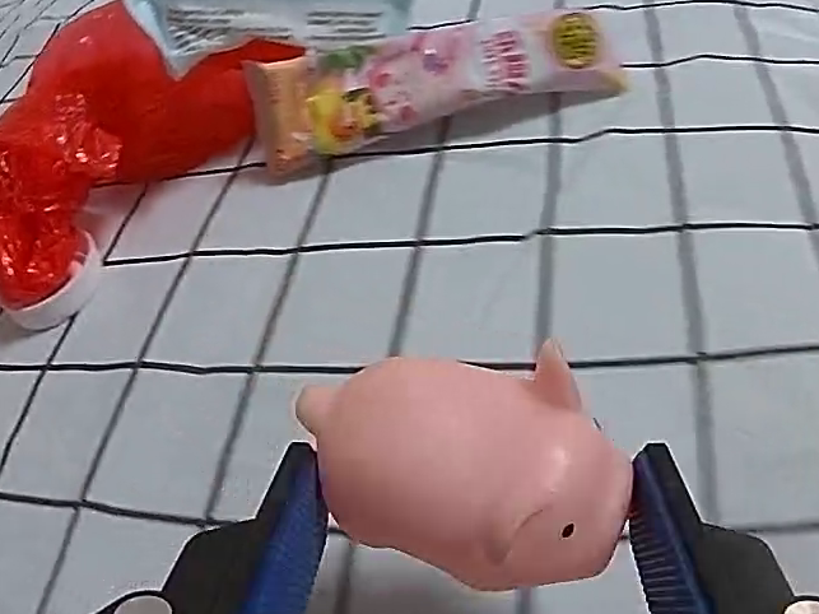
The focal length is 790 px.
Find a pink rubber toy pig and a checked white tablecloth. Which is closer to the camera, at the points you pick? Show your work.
Pink rubber toy pig: at (473, 484), depth ≈ 10.6 cm
Checked white tablecloth: at (600, 236), depth ≈ 22.3 cm
Compare the depths: 10.6 < 22.3
Closer: pink rubber toy pig
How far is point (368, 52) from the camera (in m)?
0.266
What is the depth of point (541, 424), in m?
0.110
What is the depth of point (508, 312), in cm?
20.9
